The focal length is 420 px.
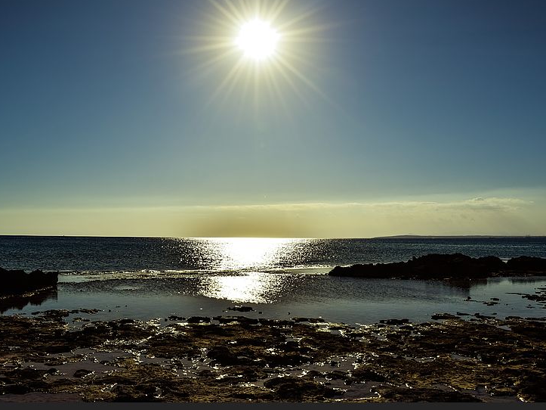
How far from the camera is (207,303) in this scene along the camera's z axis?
4251cm

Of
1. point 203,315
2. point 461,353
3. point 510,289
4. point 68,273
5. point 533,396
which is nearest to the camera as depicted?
point 533,396

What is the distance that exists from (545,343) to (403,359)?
10.1 m

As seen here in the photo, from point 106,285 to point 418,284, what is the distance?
4377 cm

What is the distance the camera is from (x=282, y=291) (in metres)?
53.2

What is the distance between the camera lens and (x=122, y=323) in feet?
99.7

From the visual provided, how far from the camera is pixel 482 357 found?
22.1m

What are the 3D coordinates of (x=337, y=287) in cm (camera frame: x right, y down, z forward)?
(871, 1124, 5675)

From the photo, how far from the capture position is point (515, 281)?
202 feet

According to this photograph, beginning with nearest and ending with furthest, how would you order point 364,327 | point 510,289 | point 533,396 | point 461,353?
point 533,396
point 461,353
point 364,327
point 510,289

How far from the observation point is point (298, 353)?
22.7 metres

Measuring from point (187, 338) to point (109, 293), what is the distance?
25897 millimetres

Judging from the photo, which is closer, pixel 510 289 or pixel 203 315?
pixel 203 315

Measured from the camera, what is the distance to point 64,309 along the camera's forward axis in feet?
120

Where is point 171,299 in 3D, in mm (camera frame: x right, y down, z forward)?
(-10999, 10260, 44415)

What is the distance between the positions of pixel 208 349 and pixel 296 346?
5114 millimetres

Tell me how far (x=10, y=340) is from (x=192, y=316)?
1348 cm

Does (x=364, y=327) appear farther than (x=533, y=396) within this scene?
Yes

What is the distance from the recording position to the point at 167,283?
199ft

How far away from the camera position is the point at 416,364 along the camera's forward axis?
20530mm

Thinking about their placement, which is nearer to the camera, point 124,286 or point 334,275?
point 124,286

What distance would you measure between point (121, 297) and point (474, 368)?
36348mm
